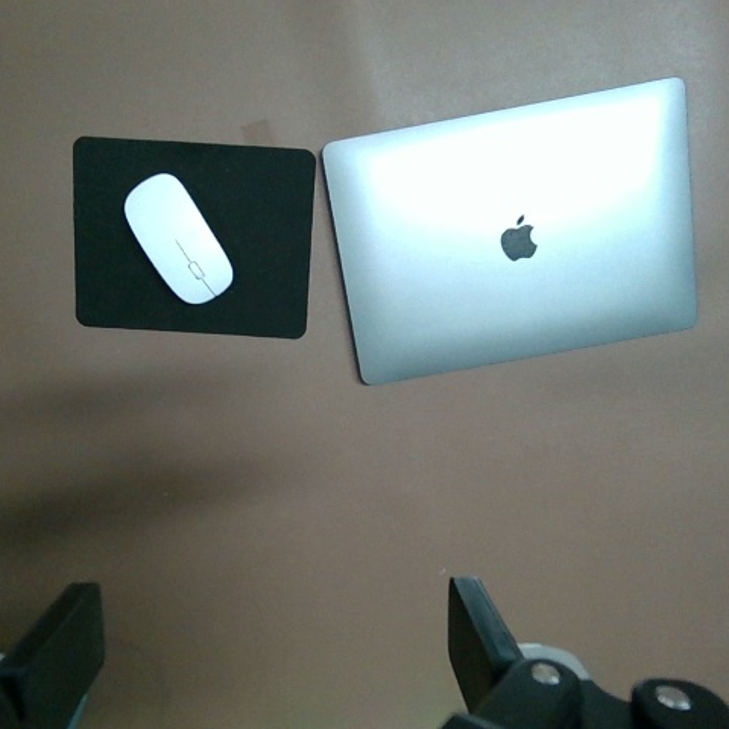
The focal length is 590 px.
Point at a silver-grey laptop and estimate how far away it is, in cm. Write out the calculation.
Location: (526, 231)
Edges: (342, 264), (690, 201)
Apparent size = √((690 − 342)² + (264 − 201)²) = 354 px
Physical size ≈ 30.1 cm
Depth = focal length × physical size / apparent size = 590 × 30.1 / 354 = 50.2 cm
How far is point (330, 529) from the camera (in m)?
0.57
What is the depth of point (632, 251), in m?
0.51
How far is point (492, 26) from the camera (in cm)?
47.4
